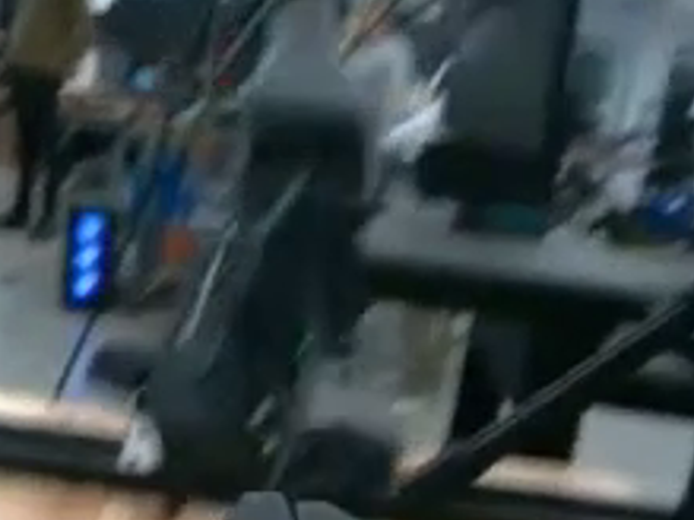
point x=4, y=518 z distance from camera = 509 millimeters
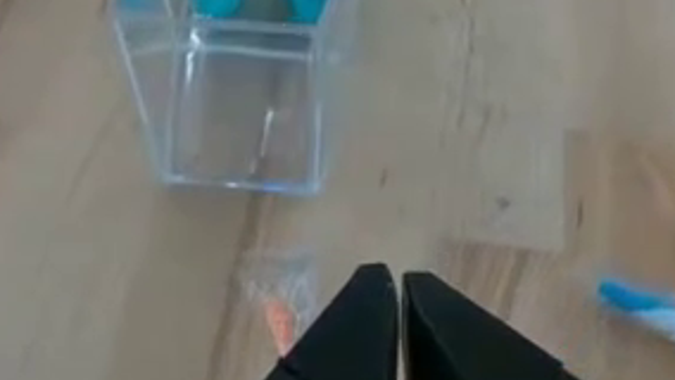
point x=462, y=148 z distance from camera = 262 millimeters
